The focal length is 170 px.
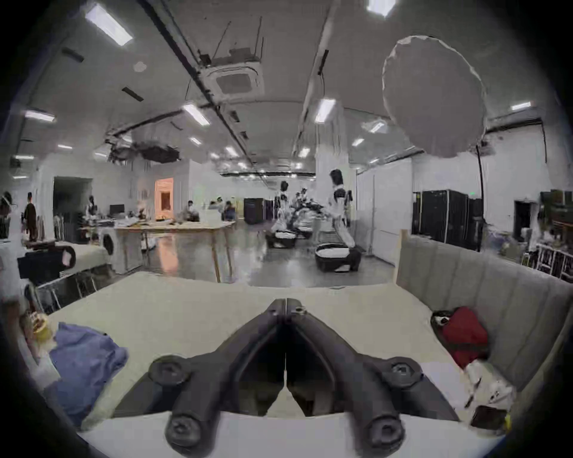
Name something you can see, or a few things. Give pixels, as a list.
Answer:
- grey padded panel [464, 273]
- dark phone [488, 416]

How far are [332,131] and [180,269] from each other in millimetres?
6204

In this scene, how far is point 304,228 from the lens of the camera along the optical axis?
4852mm

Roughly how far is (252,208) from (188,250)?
14.336 ft

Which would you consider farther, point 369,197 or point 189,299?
point 369,197

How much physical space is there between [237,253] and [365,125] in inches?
289.76

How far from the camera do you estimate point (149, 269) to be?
85.34 inches

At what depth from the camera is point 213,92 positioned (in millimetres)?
2381

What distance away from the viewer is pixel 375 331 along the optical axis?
0.557 meters

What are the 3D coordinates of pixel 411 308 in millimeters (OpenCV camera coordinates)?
(637, 407, 652)

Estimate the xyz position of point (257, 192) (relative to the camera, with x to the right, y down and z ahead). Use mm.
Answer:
(-1383, -1741, 7730)

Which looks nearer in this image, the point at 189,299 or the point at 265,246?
the point at 189,299

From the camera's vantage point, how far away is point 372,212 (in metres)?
3.045

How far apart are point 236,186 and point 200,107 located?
4.535 m

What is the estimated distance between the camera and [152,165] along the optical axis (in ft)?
19.180

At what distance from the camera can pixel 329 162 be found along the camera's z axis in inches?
217.89

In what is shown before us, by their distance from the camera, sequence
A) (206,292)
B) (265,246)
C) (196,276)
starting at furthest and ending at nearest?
(265,246)
(196,276)
(206,292)

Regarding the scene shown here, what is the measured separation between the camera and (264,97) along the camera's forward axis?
483.5 cm
